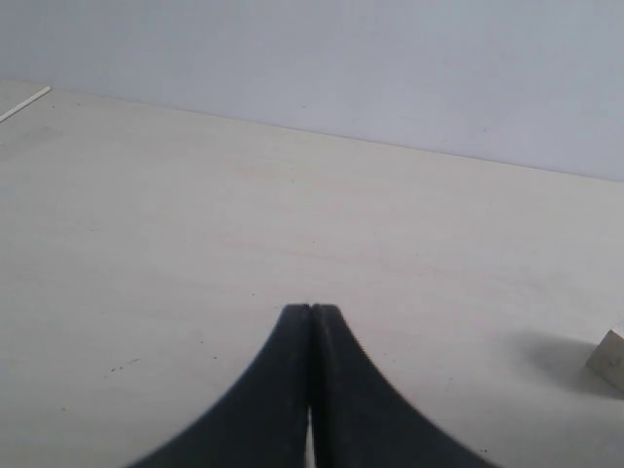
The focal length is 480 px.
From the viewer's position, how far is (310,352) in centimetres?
9.7

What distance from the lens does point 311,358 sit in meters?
0.099

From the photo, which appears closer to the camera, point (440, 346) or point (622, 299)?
point (440, 346)

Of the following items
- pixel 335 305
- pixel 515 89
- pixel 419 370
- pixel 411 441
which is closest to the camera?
pixel 411 441

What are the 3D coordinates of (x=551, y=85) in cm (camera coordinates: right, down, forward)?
(31.2, -16.4, 62.7)

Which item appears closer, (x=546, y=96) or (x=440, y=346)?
(x=440, y=346)

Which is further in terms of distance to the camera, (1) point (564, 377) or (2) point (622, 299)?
(2) point (622, 299)

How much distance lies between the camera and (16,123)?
56.9 centimetres

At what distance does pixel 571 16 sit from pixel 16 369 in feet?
2.158

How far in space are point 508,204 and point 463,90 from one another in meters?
0.163

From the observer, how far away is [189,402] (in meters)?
0.303

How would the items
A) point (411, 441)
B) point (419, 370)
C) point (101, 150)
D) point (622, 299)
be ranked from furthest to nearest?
1. point (101, 150)
2. point (622, 299)
3. point (419, 370)
4. point (411, 441)

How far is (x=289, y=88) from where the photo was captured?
646mm

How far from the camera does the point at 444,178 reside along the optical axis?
62.1 cm

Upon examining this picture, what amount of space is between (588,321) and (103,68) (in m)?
0.633

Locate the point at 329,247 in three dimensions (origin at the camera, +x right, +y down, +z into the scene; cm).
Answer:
(1.8, 3.3, 46.1)

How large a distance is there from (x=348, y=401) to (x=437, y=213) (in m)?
0.492

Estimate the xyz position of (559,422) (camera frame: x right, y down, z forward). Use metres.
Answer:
(0.172, 0.145, 0.335)

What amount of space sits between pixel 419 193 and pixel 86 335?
0.393m

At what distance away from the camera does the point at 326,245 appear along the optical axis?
0.463m

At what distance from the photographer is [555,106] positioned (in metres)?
0.642

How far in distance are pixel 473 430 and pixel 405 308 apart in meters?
0.111

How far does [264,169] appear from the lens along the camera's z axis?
0.570 meters
